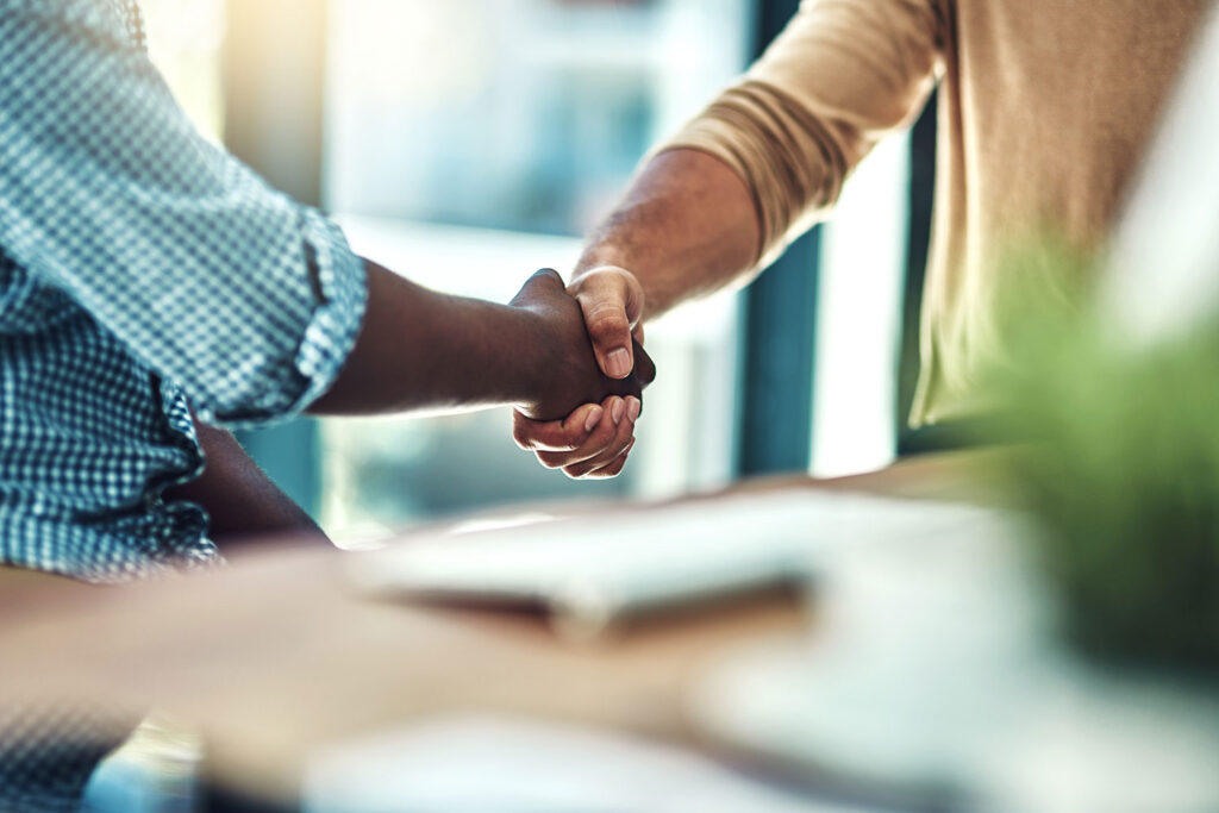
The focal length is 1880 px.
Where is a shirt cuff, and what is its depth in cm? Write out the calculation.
Pixel: (332, 307)
Opposite edges: (322, 395), (337, 226)
Apparent size = √((337 - 322)² + (395 - 226)²) = 170 px
Real size ≈ 12.5 cm
Depth = focal length × real size / apparent size = 1880 × 12.5 / 170 = 138.2 cm
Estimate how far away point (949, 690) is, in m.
1.055
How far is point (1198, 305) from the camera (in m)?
1.042
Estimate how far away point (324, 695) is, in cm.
107.7
